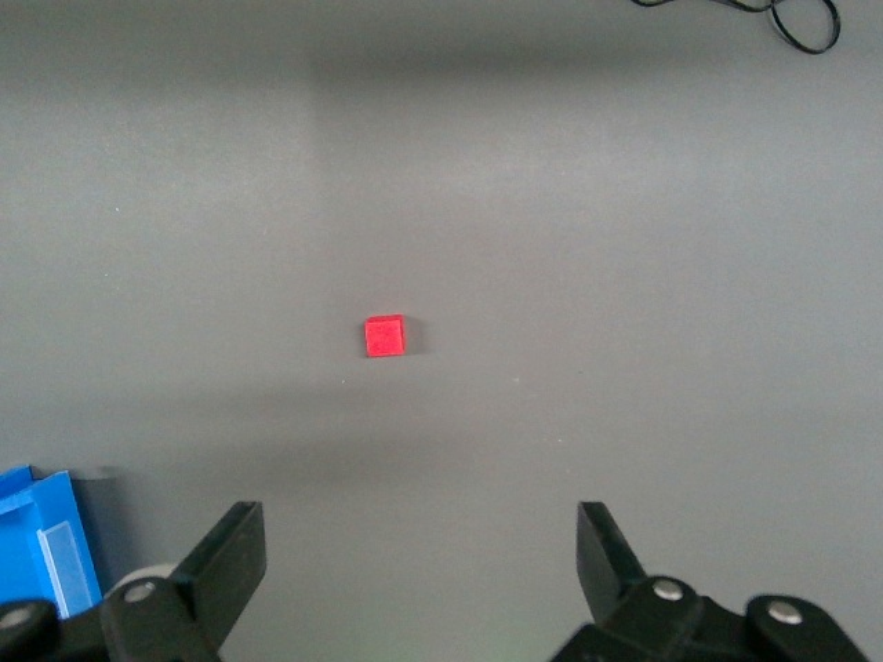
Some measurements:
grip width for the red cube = 40 mm
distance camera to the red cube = 553 mm
